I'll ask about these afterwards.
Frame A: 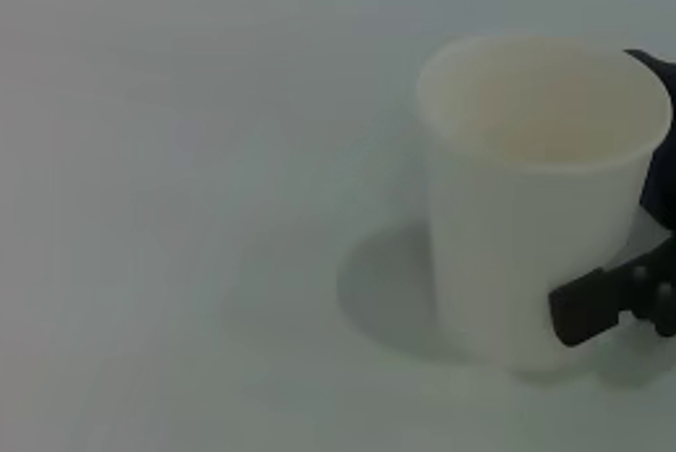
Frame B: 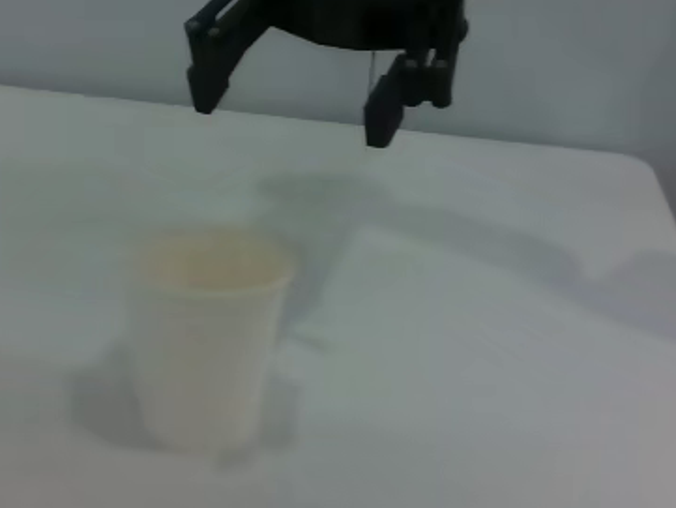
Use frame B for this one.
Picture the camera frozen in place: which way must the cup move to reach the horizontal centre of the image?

right

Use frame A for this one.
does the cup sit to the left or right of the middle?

right

